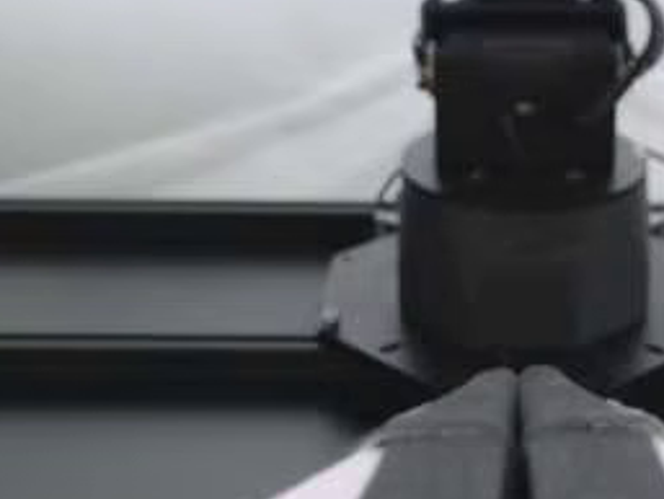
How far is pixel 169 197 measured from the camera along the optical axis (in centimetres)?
98.2

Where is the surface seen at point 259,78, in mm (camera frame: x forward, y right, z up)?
(1055, -44, 107)

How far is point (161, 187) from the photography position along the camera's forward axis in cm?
107.4

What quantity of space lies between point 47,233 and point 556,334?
1.119 ft

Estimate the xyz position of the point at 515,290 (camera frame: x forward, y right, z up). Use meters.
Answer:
(0.759, 0.084, -0.019)

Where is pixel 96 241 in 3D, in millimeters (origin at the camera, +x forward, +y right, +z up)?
(966, -133, 4)

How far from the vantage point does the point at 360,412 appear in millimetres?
775

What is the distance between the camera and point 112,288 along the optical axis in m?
0.91

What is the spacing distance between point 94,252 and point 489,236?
0.29m

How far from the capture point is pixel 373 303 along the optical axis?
826 millimetres

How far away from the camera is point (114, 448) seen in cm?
75.7

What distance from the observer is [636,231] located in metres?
0.77

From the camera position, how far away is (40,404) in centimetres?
79.8

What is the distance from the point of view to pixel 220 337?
2.697 feet

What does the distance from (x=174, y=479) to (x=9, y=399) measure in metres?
0.12

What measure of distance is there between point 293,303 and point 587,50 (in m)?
0.26

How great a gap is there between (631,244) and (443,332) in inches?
3.90

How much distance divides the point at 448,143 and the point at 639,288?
12.4 cm
